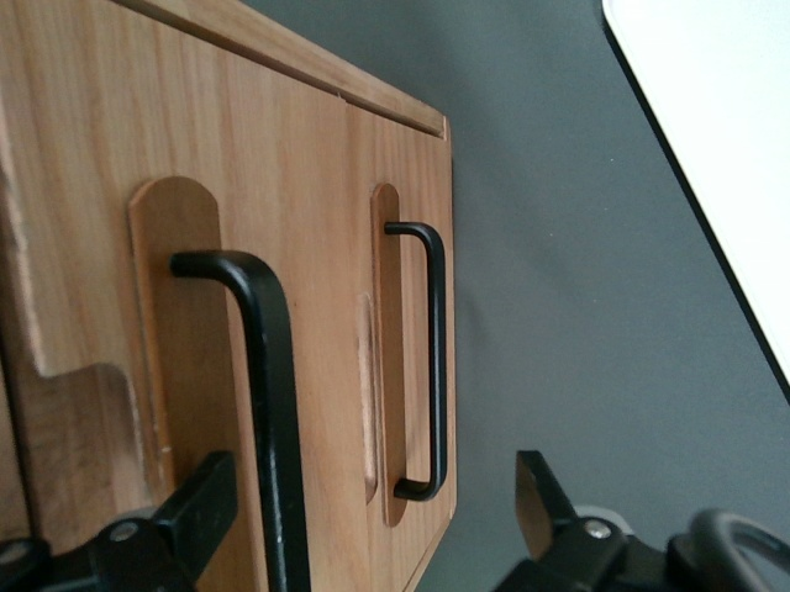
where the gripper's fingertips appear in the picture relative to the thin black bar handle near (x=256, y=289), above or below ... Below.
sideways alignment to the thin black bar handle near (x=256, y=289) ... 29 mm left.
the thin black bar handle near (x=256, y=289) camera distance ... 127 mm.
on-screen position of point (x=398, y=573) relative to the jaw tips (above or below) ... Below.
